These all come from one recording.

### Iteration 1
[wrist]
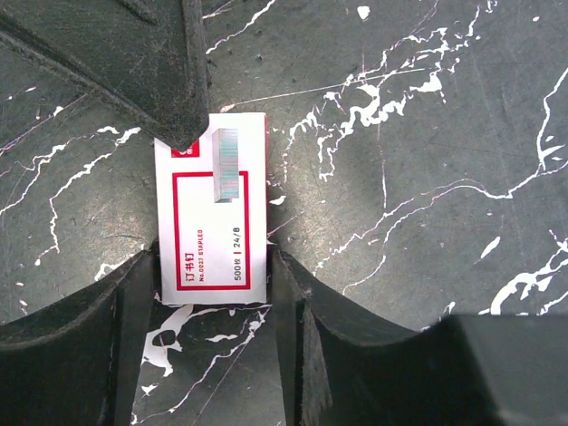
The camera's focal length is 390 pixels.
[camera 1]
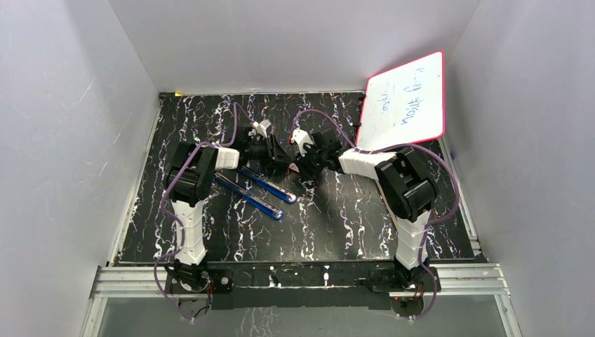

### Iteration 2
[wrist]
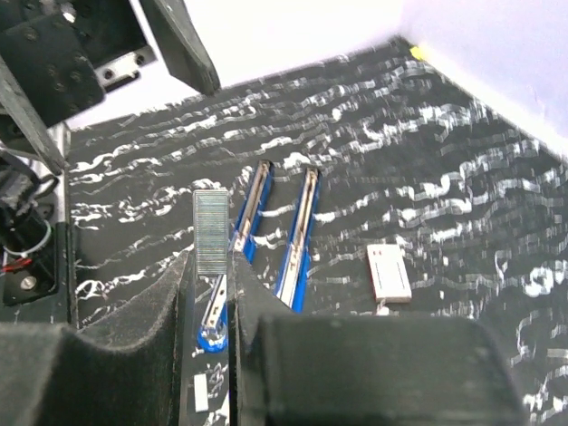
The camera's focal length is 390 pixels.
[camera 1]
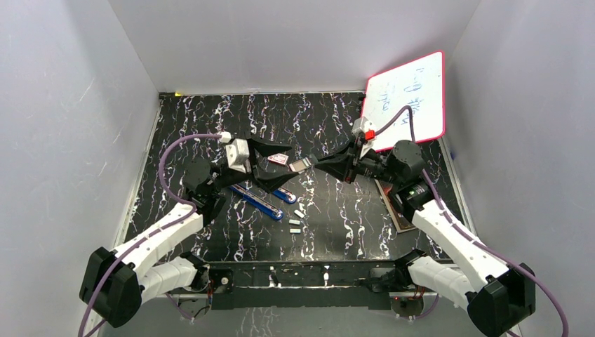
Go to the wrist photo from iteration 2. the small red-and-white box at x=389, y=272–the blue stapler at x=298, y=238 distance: 11.2 centimeters.
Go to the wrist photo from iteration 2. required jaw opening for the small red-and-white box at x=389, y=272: 4.0 centimeters.
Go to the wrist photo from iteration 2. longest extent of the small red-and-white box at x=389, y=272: 7.4 centimeters.
